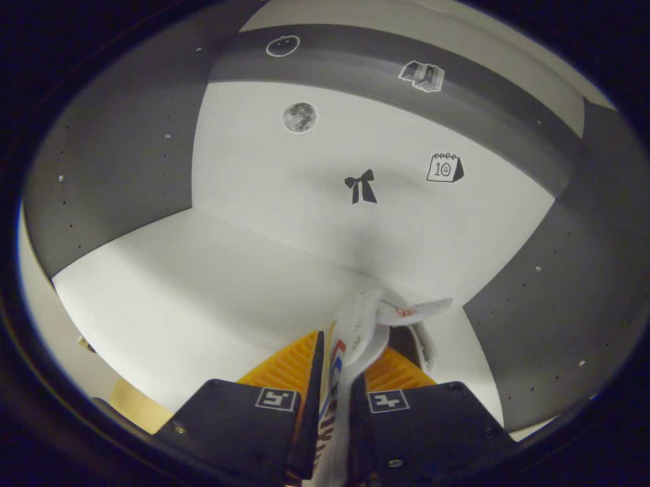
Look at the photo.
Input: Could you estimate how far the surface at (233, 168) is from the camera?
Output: 10.3 inches.
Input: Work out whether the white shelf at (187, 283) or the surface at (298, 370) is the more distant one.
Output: The white shelf at (187, 283).
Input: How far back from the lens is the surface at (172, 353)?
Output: 4.5 inches.
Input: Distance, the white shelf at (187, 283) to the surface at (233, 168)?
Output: 7.0 inches.
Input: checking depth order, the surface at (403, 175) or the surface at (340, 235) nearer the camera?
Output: The surface at (403, 175).
